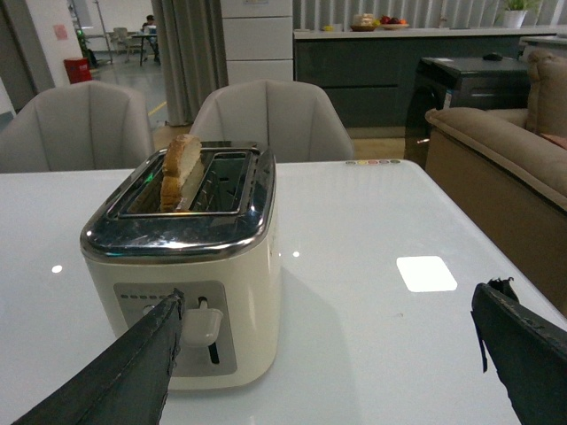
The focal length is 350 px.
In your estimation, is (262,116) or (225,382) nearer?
(225,382)

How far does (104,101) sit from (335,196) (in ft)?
2.472

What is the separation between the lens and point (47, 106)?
40.15 inches

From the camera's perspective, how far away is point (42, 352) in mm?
405

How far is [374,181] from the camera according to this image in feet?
2.557

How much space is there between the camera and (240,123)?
3.374 ft

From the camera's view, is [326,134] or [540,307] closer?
[540,307]

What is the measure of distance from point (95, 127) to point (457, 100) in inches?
62.21

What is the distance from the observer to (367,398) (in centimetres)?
35.0

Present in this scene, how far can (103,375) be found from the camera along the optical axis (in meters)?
0.068

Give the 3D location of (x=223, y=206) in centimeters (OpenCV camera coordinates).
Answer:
(-7.6, -1.2, 43.8)

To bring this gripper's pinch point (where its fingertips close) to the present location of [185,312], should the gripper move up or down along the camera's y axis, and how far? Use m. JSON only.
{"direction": "down", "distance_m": 0.051}

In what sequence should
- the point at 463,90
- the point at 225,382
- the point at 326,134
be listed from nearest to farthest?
the point at 225,382, the point at 326,134, the point at 463,90

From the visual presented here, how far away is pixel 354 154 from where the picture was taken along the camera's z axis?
0.974 metres

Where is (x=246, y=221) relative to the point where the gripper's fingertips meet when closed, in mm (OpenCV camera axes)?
(-38, -18, 177)

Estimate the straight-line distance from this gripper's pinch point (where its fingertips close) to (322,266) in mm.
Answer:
436

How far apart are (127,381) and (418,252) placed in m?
0.542

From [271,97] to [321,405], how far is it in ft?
2.883

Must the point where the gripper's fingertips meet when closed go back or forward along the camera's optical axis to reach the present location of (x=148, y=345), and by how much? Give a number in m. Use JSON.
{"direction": "back", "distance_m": 0.022}

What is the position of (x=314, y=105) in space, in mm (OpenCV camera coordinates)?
(87, -321, 1019)

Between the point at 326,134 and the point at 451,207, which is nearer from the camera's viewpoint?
the point at 451,207

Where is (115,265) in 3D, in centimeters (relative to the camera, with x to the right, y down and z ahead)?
(-12.2, 3.5, 25.3)

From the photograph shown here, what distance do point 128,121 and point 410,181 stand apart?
780 mm

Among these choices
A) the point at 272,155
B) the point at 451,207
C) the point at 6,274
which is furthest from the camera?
the point at 451,207

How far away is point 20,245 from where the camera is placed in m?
0.593

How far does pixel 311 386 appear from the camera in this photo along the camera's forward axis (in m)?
0.362

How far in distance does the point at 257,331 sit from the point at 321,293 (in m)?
0.186
